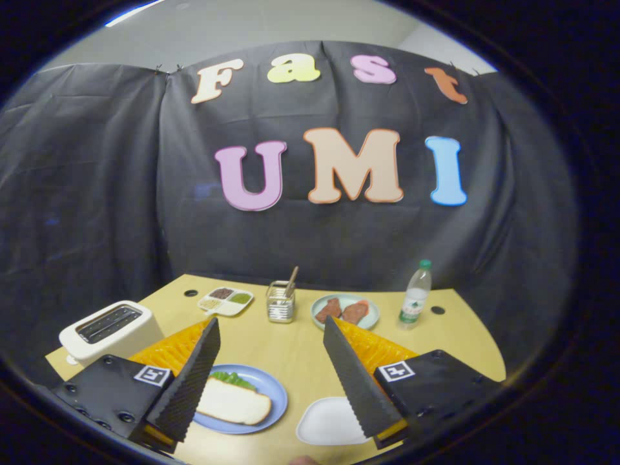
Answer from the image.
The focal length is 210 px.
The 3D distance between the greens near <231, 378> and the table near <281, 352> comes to 0.153 m.
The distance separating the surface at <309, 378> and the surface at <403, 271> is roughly 0.598 m.
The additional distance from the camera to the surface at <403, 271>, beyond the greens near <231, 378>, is 0.491 m.
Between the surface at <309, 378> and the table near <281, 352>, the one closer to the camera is the surface at <309, 378>.
